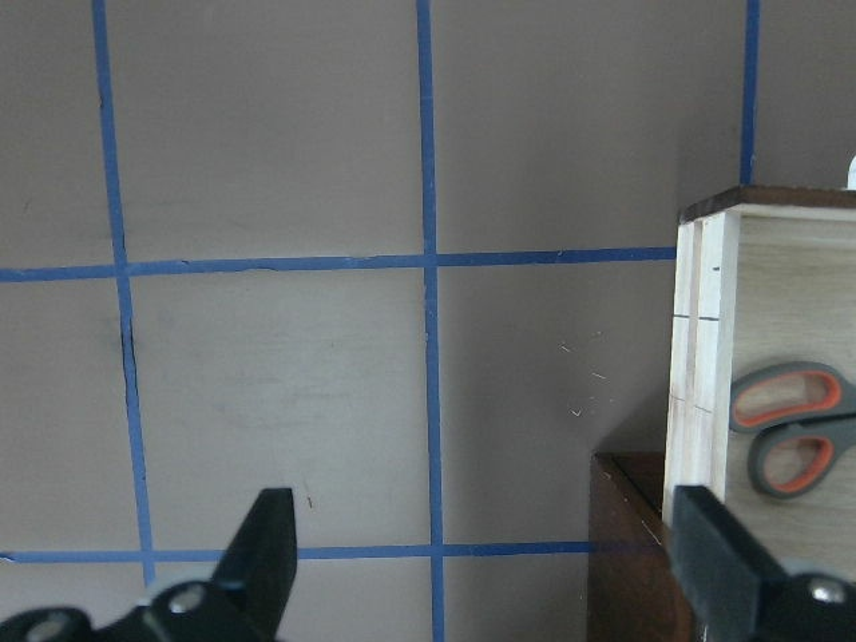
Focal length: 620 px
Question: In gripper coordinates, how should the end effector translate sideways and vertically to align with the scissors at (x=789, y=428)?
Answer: right: 0.205 m; down: 0.029 m

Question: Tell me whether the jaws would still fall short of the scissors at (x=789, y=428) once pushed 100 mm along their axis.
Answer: yes

